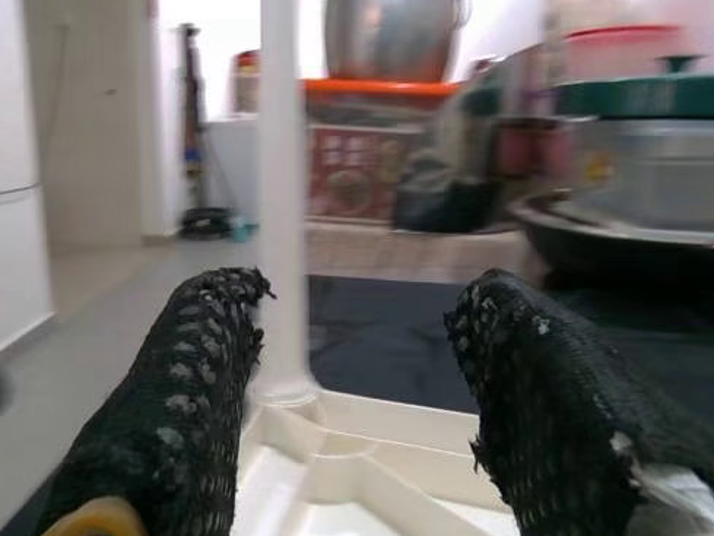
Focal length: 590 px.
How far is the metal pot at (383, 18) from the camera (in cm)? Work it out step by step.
Actual size ≈ 27.9 cm
Edge pixels: (324, 18), (467, 18)
Size in the image = 467 − 324 = 143 px
Distance from the camera = focal length × actual size / size in the image = 590 × 27.9 / 143 = 115.1 cm
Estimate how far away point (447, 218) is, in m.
1.117
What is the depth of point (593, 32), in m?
1.073
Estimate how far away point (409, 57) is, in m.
1.111
